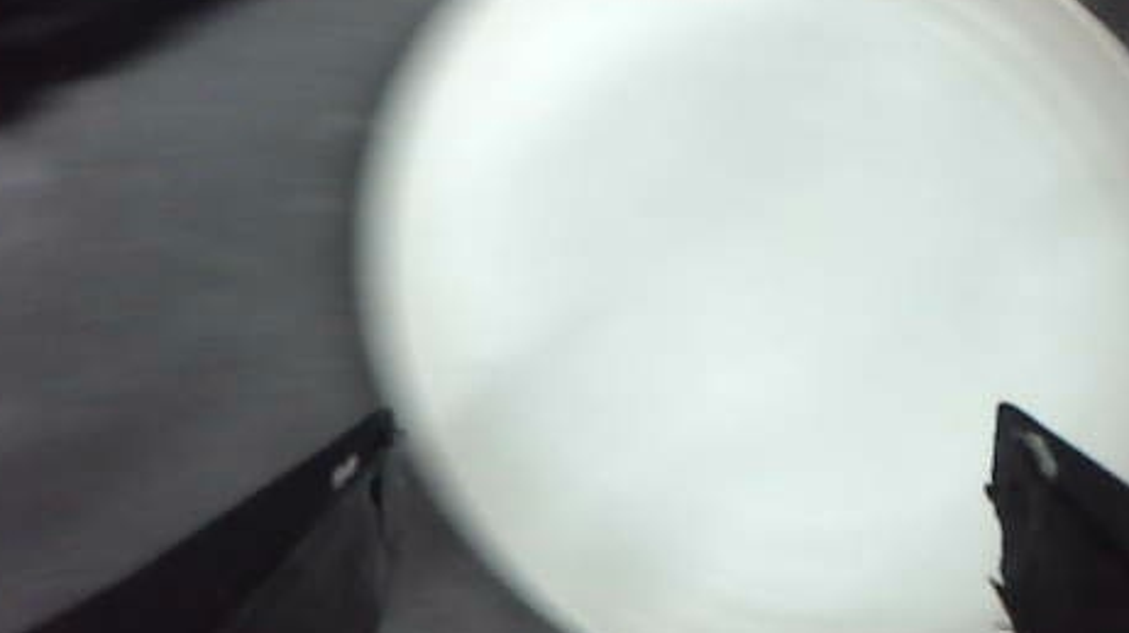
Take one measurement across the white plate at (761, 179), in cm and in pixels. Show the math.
True span: about 20.8 cm
Opposite edges: (502, 572), (1089, 15)
Apparent span = sqrt((1089 - 502)^2 + (572 - 15)^2) = 809 px
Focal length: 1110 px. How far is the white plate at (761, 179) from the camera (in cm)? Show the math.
Depth = focal length * true span / apparent span = 1110 * 20.8 / 809 = 28.5 cm
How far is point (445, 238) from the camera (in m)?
0.270
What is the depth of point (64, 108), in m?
0.279
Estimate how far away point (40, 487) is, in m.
0.249
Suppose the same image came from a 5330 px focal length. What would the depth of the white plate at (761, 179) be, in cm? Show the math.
Depth = focal length * true span / apparent span = 5330 * 20.8 / 809 = 137.0 cm
